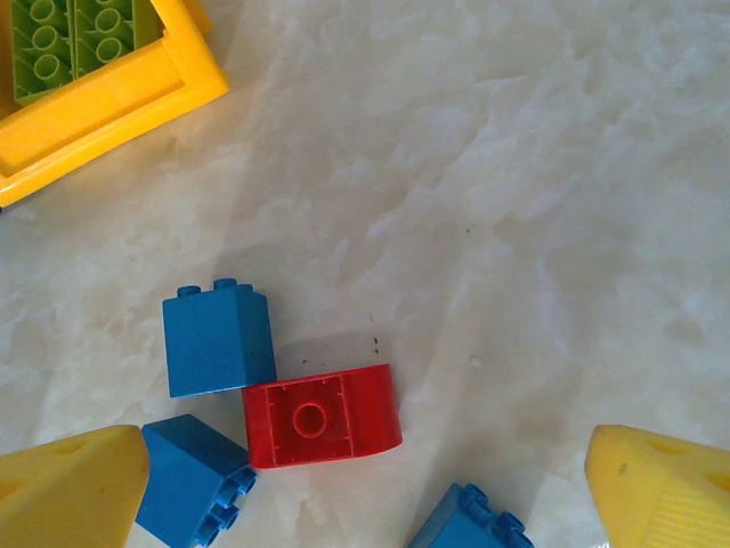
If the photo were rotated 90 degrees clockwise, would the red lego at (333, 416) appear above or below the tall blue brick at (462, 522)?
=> above
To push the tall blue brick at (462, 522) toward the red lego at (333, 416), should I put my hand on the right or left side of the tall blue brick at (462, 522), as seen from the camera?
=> right
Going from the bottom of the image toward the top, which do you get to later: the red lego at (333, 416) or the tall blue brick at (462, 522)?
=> the red lego
